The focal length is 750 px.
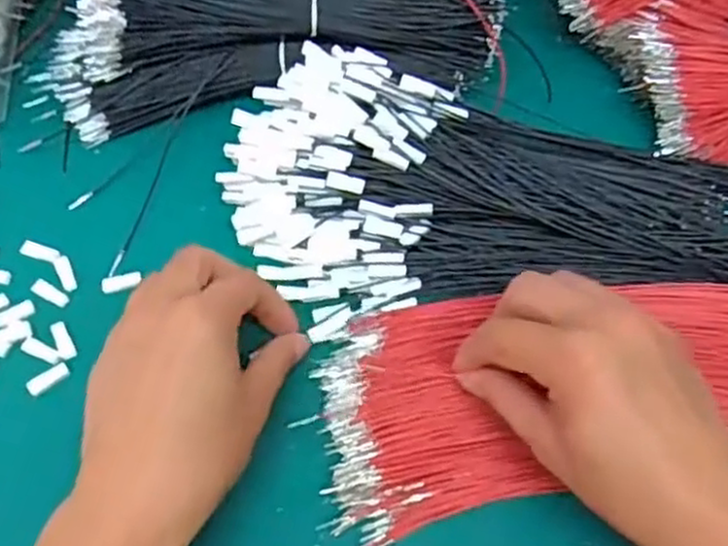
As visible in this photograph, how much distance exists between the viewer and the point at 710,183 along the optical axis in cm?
40.3

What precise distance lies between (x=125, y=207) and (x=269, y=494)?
18.2 cm

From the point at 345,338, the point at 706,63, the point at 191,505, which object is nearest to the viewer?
the point at 191,505

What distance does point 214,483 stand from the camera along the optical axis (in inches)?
11.75

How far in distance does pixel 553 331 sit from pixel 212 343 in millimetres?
135

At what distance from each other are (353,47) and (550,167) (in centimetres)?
13.0

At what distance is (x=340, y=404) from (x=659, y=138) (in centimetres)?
23.8

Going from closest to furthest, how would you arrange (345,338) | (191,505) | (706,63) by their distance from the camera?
(191,505) → (345,338) → (706,63)

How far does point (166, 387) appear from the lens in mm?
292

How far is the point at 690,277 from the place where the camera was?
38.8cm

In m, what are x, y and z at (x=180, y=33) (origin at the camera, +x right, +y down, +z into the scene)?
(-0.105, -0.137, 0.433)

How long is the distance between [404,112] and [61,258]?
198mm

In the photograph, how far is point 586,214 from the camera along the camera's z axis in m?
0.395

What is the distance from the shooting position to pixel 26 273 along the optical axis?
40.0cm

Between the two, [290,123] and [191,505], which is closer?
[191,505]

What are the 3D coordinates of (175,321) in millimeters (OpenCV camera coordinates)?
(-77, 20, 309)

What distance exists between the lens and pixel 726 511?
0.259 metres

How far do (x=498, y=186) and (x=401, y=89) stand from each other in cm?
7.4

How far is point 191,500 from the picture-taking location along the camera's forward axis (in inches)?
11.38

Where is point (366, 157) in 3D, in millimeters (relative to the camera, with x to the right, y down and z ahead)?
(2, -60, 393)

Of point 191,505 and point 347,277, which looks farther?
point 347,277

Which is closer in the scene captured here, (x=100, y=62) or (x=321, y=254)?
(x=321, y=254)

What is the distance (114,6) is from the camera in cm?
41.9
